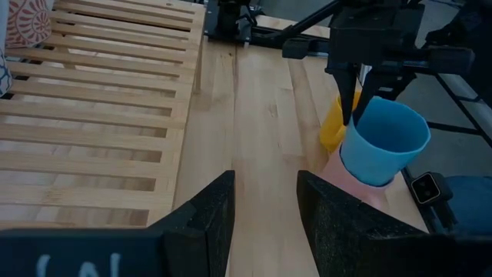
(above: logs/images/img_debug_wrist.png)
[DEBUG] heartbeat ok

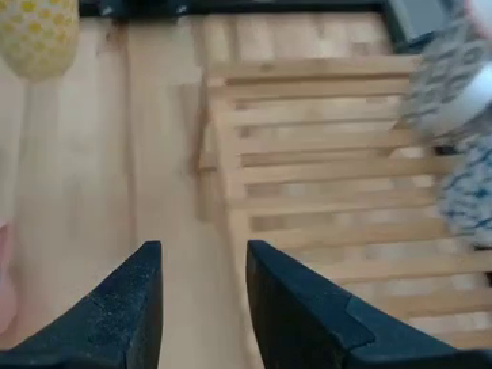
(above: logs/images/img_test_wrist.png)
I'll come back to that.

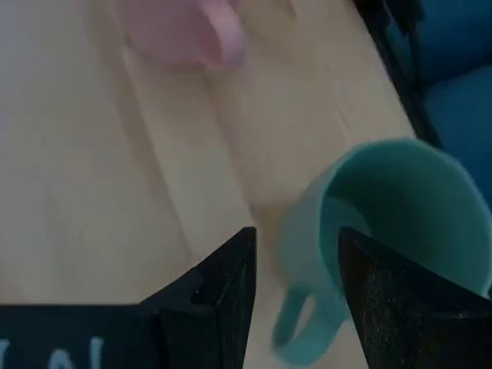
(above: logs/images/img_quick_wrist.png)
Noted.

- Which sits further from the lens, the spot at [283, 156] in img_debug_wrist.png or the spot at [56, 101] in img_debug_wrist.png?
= spot at [283, 156] in img_debug_wrist.png
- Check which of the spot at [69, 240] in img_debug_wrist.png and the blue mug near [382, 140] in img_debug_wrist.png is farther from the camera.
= blue mug near [382, 140] in img_debug_wrist.png
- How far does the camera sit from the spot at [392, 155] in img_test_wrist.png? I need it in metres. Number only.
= 0.39
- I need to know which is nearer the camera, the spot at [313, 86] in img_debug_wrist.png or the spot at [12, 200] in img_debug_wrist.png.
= spot at [12, 200] in img_debug_wrist.png
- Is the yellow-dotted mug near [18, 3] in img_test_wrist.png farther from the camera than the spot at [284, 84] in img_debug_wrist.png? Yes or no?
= No.
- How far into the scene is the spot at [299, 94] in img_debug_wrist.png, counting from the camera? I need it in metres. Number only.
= 0.59
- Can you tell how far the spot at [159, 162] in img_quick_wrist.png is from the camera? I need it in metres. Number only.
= 0.23
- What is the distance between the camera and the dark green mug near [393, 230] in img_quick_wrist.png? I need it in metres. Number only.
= 0.21
